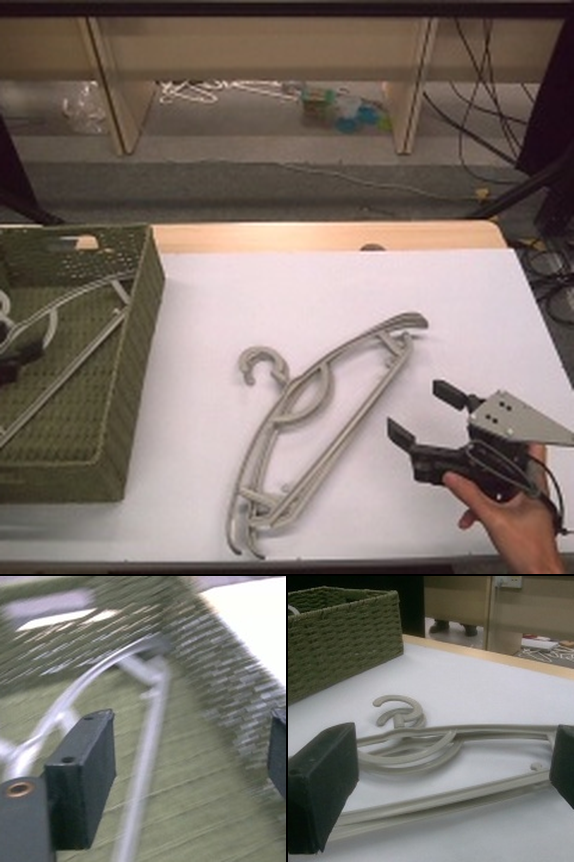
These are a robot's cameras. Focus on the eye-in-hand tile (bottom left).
- Can you tell how far the basket @ x=222, y=675 is from the camera? Answer in a sentence.
- Along the camera's viewing axis, the basket @ x=222, y=675 is 26.0 centimetres out.
- What's the distance to the point at x=236, y=625 from the camera position? Answer in a sentence.
- The image puts the point at x=236, y=625 at a depth of 43.0 centimetres.
- Estimate the distance between the camera and the point at x=204, y=594. Answer in a sentence.
- The point at x=204, y=594 lies at roughly 26.5 centimetres from the camera.
